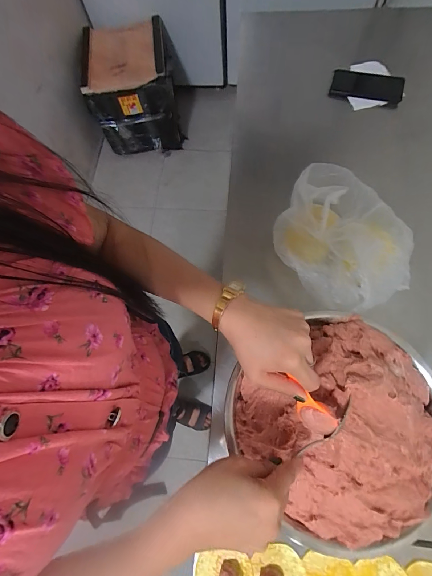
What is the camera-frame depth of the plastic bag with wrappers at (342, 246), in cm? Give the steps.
Edges: (299, 175), (407, 289)
Real size across the view ~ 26.2 cm
Apparent size = sqrt((407 - 299)**2 + (289 - 175)**2) = 157 px
Focal length ~ 290 px
Depth = focal length * real size / apparent size = 290 * 26.2 / 157 = 48.4 cm
